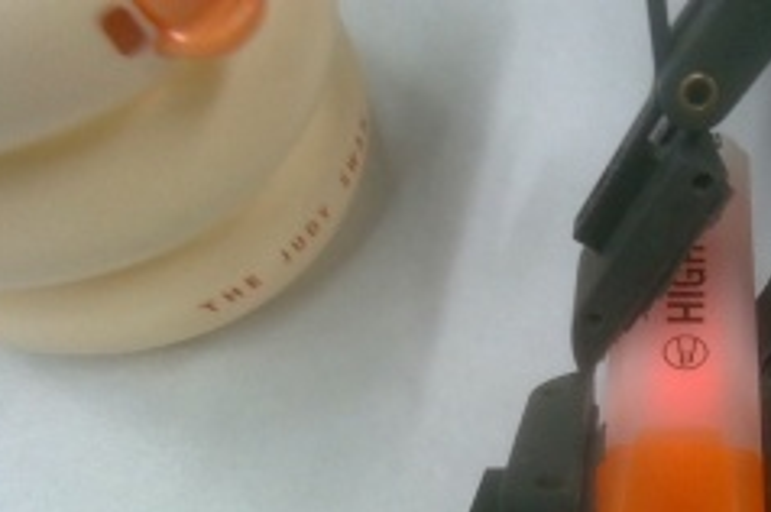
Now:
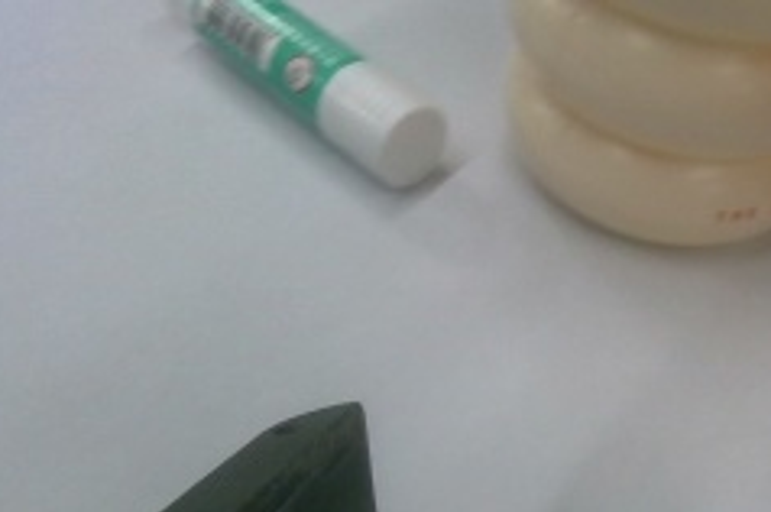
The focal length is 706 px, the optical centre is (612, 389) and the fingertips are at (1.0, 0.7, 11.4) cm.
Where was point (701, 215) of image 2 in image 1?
[185, 315]
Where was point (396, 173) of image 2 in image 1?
out of view
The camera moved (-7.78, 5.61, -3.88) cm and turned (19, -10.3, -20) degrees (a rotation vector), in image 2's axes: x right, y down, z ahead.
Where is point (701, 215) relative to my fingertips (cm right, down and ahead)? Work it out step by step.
Same point in image 1: (185, 315)
Lens distortion: small
With the camera's turn undone = (185, 315) rotated by (-19, 10.3, 20) degrees = (351, 434)
Shift in x = 351 - 701 = -350 px
Pixels from centre = 351 - 612 = -261 px
Depth = (focal length · move right - pixels from centre · move ahead) / shift = (706 · (-7.78) - (-261) · (-3.88)) / (-350) = (-5492.68 - 1012.68) / (-350) = -6505.36 / (-350) = 18.6 cm
Right of the camera = (x - centre x) · depth / focal length = (701 - 612) · 18.6 / 706 = 2.3 cm
Down from the camera = (y - centre y) · depth / focal length = (215 - 389) · 18.6 / 706 = -4.6 cm
From the fingertips = (right, down, depth) - fingertips = (2.3, -4.6, 18.6) - (1.0, 0.7, 11.4) = (1.3, -5.3, 7.2) cm
Between the fingers? no
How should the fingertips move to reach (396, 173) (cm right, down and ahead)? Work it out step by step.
Same point in image 1: out of view, so can't triangulate
Estimated depth ≈ 19.8 cm
Right of the camera = (x - centre x) · depth / focal length = (396 - 612) · 19.8 / 706 = -6.1 cm
Down from the camera = (y - centre y) · depth / focal length = (173 - 389) · 19.8 / 706 = -6.1 cm
From the fingertips = (right, down, depth) - fingertips = (-6.1, -6.1, 19.8) - (1.0, 0.7, 11.4) = (-7.1, -6.8, 8.4) cm
Between the fingers? no
